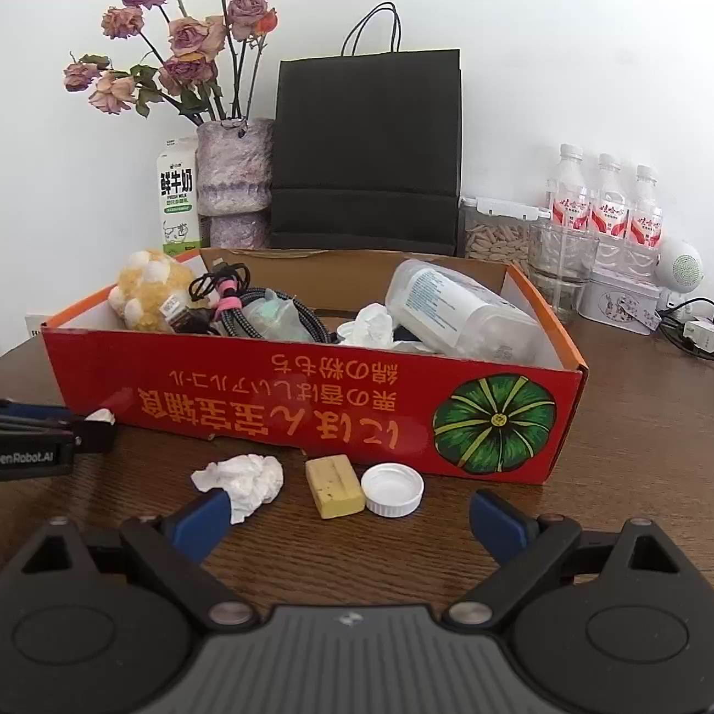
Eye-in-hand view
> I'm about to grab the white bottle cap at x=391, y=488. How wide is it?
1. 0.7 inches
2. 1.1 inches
2
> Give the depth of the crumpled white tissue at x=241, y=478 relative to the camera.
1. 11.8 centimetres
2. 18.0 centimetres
2
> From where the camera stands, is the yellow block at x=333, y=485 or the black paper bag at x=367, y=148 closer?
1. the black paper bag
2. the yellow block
2
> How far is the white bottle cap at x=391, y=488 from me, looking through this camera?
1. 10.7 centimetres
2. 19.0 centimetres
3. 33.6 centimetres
2
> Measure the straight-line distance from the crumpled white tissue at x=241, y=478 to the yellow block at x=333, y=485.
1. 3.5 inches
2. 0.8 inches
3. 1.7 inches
3
